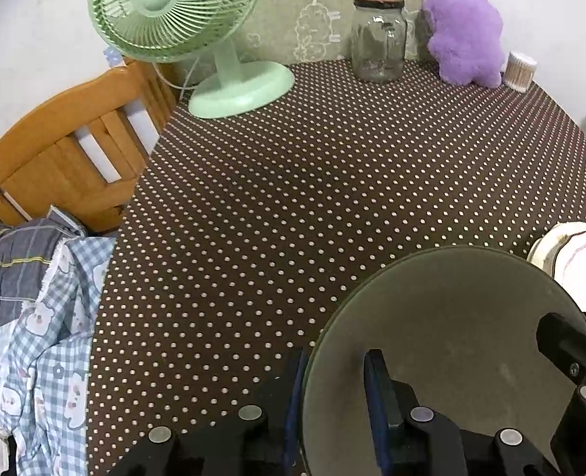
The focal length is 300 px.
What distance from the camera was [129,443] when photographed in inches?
6.79

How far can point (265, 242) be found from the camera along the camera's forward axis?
0.259 meters

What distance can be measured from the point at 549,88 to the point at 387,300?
29.78 inches

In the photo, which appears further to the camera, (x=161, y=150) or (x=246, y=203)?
(x=161, y=150)

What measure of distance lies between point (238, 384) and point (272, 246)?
0.117 m

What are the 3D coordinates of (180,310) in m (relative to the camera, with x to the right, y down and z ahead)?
(-0.097, 0.057, 0.234)

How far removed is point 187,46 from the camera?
0.291m

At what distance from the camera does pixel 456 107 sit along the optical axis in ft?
1.155

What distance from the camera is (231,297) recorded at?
0.234 metres

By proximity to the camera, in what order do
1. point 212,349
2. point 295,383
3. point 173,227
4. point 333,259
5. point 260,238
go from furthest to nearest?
point 173,227
point 260,238
point 333,259
point 212,349
point 295,383

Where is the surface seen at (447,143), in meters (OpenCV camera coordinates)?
(0.176, -0.117, 0.305)

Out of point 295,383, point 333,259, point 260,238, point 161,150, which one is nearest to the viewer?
point 295,383

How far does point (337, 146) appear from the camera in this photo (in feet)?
1.049

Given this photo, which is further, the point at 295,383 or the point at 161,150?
the point at 161,150

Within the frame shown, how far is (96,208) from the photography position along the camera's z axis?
73.1 cm

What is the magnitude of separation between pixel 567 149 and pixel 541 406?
41.7 centimetres

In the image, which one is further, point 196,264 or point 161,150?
point 161,150

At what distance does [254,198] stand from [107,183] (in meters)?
0.618

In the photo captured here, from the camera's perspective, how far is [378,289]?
0.352 feet

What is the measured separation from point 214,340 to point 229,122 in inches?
11.67

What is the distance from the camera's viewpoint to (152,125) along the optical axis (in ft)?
1.834

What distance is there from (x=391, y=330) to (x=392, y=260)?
126 mm

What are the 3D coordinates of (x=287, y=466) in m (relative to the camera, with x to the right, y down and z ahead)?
(-0.003, 0.056, 0.059)
